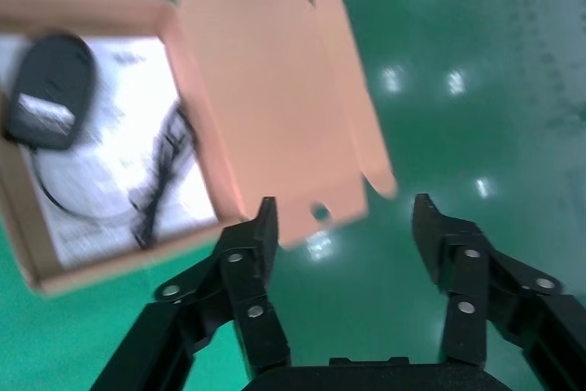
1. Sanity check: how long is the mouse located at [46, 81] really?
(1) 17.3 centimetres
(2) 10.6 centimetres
2
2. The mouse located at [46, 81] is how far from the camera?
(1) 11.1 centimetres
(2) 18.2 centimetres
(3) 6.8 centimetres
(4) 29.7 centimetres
4
